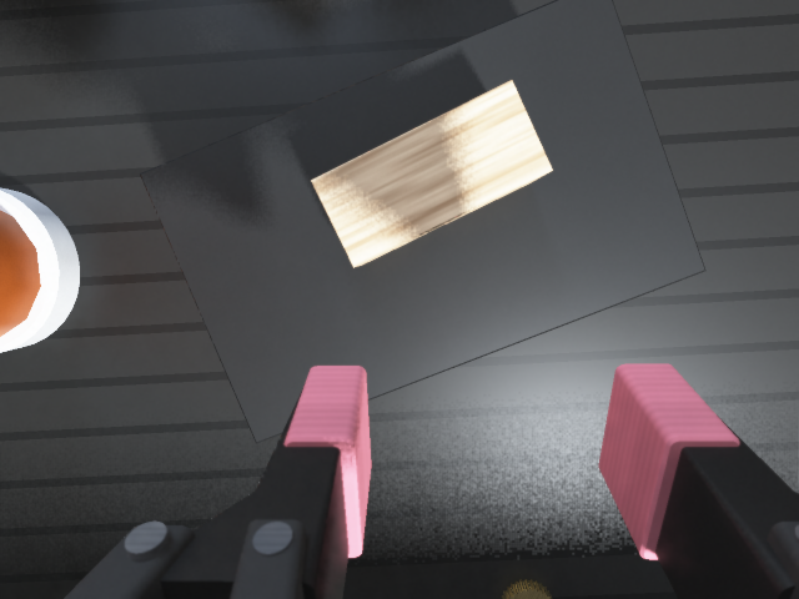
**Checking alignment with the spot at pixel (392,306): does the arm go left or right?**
left

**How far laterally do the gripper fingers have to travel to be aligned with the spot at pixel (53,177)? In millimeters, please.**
left 213

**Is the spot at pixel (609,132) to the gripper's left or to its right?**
right

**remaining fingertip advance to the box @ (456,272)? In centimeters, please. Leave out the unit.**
9.8

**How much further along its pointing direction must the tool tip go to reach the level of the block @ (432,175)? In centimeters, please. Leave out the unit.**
8.0

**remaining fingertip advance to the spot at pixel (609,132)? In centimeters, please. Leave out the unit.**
11.5

